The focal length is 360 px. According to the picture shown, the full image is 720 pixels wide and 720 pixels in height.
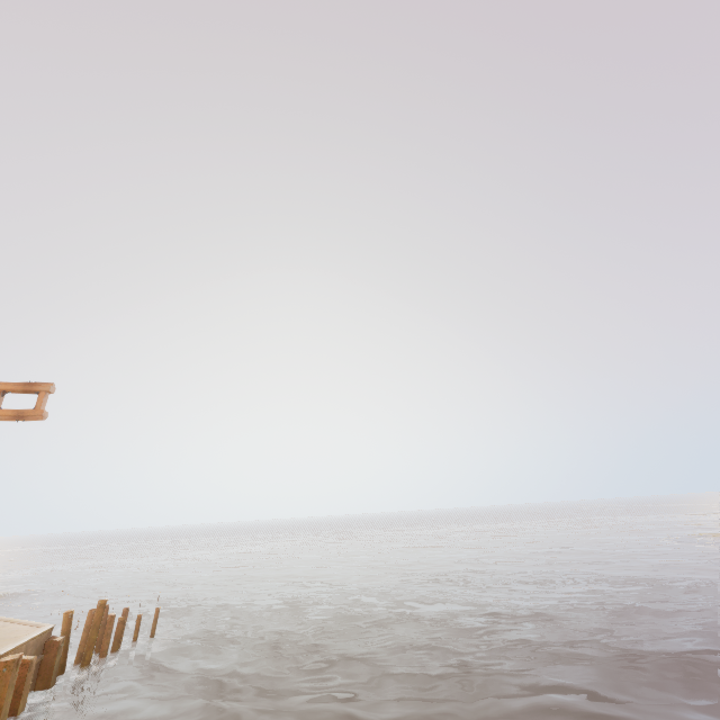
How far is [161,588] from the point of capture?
32250 mm

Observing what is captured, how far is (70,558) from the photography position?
74188 millimetres

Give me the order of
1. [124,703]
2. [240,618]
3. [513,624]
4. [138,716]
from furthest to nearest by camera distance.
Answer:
1. [240,618]
2. [513,624]
3. [124,703]
4. [138,716]

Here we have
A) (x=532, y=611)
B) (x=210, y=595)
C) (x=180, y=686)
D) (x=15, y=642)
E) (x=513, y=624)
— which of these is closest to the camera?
(x=15, y=642)

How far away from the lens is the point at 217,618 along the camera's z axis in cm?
2131

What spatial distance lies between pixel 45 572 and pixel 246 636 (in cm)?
5516

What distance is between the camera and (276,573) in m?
37.2

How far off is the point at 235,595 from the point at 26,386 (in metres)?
24.6

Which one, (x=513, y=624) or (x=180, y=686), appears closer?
(x=180, y=686)

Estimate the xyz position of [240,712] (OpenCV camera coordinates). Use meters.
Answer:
(-3.56, 10.49, 10.70)

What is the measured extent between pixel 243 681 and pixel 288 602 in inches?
487

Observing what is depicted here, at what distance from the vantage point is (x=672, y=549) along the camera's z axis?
3622cm

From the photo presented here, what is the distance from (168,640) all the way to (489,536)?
59967 mm

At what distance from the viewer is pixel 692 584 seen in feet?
72.7

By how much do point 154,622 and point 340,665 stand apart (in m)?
7.92

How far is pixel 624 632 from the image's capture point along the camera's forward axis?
15.0 m

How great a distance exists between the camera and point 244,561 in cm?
4884

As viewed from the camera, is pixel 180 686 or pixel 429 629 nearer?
pixel 180 686

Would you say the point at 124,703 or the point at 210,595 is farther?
the point at 210,595

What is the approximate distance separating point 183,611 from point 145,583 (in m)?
17.0

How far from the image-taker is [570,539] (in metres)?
51.1

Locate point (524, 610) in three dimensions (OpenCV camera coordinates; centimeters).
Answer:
(871, 1323, 1903)

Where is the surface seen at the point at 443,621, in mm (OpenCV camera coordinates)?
(4194, 13089, 18016)
